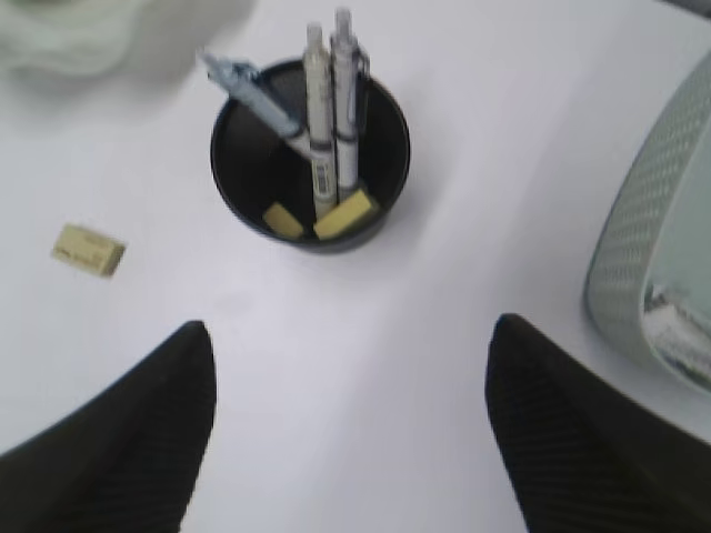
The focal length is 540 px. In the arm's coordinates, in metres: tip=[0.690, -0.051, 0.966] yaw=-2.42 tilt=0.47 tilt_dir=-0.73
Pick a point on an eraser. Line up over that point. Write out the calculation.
Eraser: at (87, 250)
Spot straight below the gripper: (366, 303)
Offset right in the picture: about -0.155 m
Offset up in the picture: about 0.031 m
Picture right, in the arm's axes = (cos(yaw), sin(yaw)) = (cos(-2.42), sin(-2.42)) = (-0.751, -0.661)
Picture up, in the arm's axes = (-sin(yaw), cos(yaw)) = (0.661, -0.751)
Move = offset right * picture right + offset up * picture up = -0.155 * (-0.751, -0.661) + 0.031 * (0.661, -0.751) = (0.137, 0.079) m
Target = tip + move = (0.690, -0.051) + (0.137, 0.079) = (0.827, 0.028) m
Length of the move = sqrt(0.137^2 + 0.079^2) = 0.158 m
Lined up before the move (within 0.02 m)? 0.158 >= 0.02, so no
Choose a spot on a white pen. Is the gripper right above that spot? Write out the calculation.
White pen: at (317, 58)
Spot straight below the gripper: (366, 303)
Offset right in the picture: about -0.016 m
Offset up in the picture: about 0.098 m
Picture right, in the arm's axes = (cos(yaw), sin(yaw)) = (cos(-2.42), sin(-2.42)) = (-0.751, -0.661)
Picture up, in the arm's axes = (-sin(yaw), cos(yaw)) = (0.661, -0.751)
Move = offset right * picture right + offset up * picture up = -0.016 * (-0.751, -0.661) + 0.098 * (0.661, -0.751) = (0.077, -0.063) m
Target = tip + move = (0.690, -0.051) + (0.077, -0.063) = (0.767, -0.114) m
Length of the move = sqrt(0.077^2 + (-0.063)^2) = 0.099 m
Lined up (within 0.02 m)? 0.099 >= 0.02, so no
